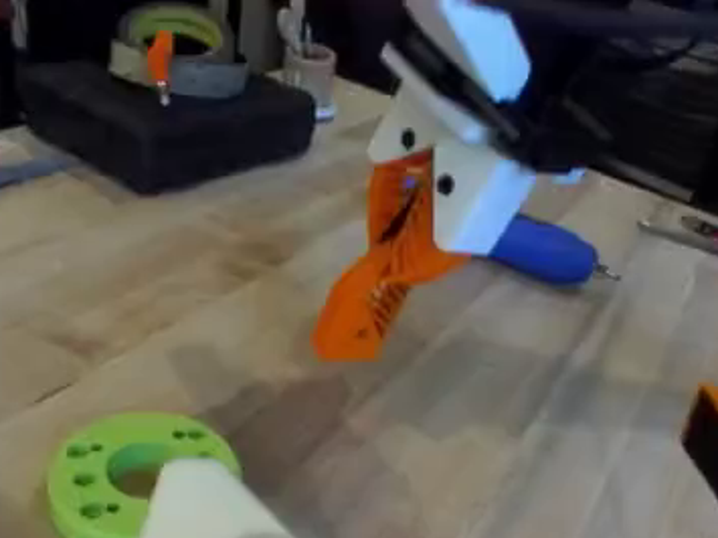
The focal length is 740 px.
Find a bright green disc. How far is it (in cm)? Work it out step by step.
Position in the image: (108, 460)
Edge pixels: (60, 532), (196, 421)
Size in pixels = √((196 - 60)² + (532 - 421)²) = 176 px
True size ≈ 8.6 cm
Distance = focal length · true size / size in pixels = 740 · 8.6 / 176 = 36.2 cm
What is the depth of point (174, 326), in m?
0.481
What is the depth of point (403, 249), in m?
0.379
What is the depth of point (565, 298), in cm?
62.5
